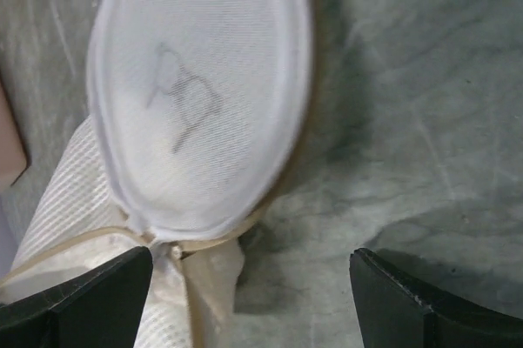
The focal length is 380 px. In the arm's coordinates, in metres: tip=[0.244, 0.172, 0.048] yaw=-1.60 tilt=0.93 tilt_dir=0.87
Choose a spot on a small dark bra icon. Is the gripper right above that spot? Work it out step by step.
Small dark bra icon: at (180, 84)
Where the gripper would land: (308, 230)
Offset right in the picture ≈ -0.068 m
Offset up in the picture ≈ 0.062 m
Picture right, in the arm's axes = (cos(yaw), sin(yaw)) = (cos(-1.60), sin(-1.60)) = (-0.029, -1.000)
Picture up, in the arm's axes = (-sin(yaw), cos(yaw)) = (1.000, -0.029)
Move = offset right · picture right + offset up · picture up = -0.068 · (-0.029, -1.000) + 0.062 · (1.000, -0.029) = (0.064, 0.066) m
Target = tip + move = (0.244, 0.172) + (0.064, 0.066) = (0.308, 0.238) m
Distance to move = √(0.064² + 0.066²) = 0.092 m
Lined up (within 0.02 m)? 0.092 ≥ 0.02, so no
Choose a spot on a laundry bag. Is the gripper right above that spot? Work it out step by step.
Laundry bag: at (180, 154)
Where the gripper would land: (308, 230)
Offset right in the picture ≈ -0.063 m
Offset up in the picture ≈ 0.029 m
Picture right, in the arm's axes = (cos(yaw), sin(yaw)) = (cos(-1.60), sin(-1.60)) = (-0.029, -1.000)
Picture up, in the arm's axes = (-sin(yaw), cos(yaw)) = (1.000, -0.029)
Move = offset right · picture right + offset up · picture up = -0.063 · (-0.029, -1.000) + 0.029 · (1.000, -0.029) = (0.031, 0.062) m
Target = tip + move = (0.244, 0.172) + (0.031, 0.062) = (0.275, 0.234) m
Distance to move = √(0.031² + 0.062²) = 0.069 m
Lined up (within 0.02 m)? 0.069 ≥ 0.02, so no
